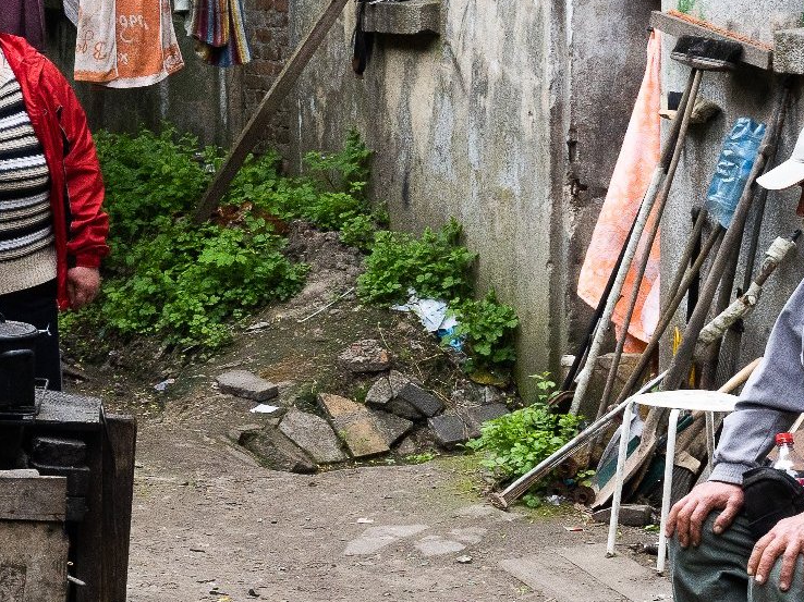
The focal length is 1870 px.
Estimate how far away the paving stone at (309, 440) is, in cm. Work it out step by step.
Edge pixels: (287, 412), (343, 461)
Physical span ≈ 38.0 cm
Apparent span = √((343 - 287)² + (461 - 412)²) = 74 px
Distance from the camera = focal length × physical span / apparent span = 1870 × 38.0 / 74 = 960.3 cm
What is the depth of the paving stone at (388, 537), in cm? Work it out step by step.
Edge pixels: (346, 554), (414, 524)
Physical span ≈ 32.4 cm
Apparent span = √((414 - 346)² + (554 - 524)²) = 74 px
Distance from the camera = focal length × physical span / apparent span = 1870 × 32.4 / 74 = 818.8 cm
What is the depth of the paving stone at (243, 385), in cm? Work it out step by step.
Edge pixels: (216, 376), (278, 395)
Physical span ≈ 35.7 cm
Apparent span = √((278 - 216)² + (395 - 376)²) = 65 px
Distance from the camera = focal length × physical span / apparent span = 1870 × 35.7 / 65 = 1027.1 cm
